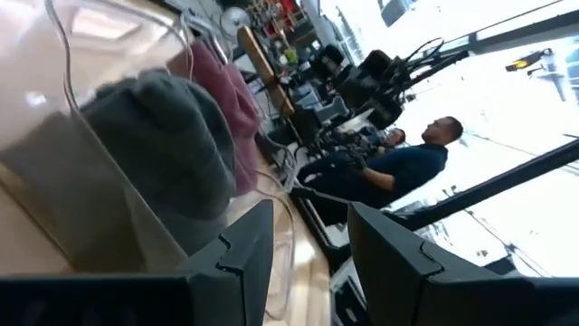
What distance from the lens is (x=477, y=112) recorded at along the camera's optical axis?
4459mm

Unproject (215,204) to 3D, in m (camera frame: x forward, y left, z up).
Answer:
(0.235, 0.061, -0.031)

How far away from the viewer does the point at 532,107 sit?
3764 millimetres

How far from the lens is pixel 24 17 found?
0.832 ft

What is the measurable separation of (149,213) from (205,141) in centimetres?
5.7

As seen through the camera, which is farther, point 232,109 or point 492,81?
point 492,81

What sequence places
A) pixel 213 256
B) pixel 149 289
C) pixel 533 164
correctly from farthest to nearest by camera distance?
pixel 533 164 > pixel 213 256 > pixel 149 289

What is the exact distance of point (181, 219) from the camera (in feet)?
0.708

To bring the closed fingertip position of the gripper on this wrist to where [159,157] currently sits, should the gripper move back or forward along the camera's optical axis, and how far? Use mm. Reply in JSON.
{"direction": "forward", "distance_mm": 72}

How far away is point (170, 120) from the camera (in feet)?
0.572

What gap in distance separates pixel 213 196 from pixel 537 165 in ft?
2.808

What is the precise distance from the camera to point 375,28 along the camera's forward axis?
435.2 centimetres

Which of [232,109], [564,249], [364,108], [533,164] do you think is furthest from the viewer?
[564,249]

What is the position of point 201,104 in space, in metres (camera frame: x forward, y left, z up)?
(0.269, 0.083, 0.056)

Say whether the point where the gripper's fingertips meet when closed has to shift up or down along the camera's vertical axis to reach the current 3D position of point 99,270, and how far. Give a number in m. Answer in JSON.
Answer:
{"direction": "down", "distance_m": 0.061}

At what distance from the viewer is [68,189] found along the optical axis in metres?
0.197

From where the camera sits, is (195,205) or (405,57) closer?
(195,205)

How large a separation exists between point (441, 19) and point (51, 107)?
4.878m

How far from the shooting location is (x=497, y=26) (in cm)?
366.8

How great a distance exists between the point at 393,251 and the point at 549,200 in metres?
4.975

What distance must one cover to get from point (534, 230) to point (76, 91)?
4931 millimetres

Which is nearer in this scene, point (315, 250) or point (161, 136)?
point (161, 136)

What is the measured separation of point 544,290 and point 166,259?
0.674ft

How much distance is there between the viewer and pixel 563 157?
0.709 metres

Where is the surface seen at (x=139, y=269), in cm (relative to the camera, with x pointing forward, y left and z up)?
(22.2, 11.6, -7.9)

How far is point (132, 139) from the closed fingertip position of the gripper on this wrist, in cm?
12.8

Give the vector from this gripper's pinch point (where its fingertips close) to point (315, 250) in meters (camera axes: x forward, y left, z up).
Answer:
(0.732, -0.058, -0.223)
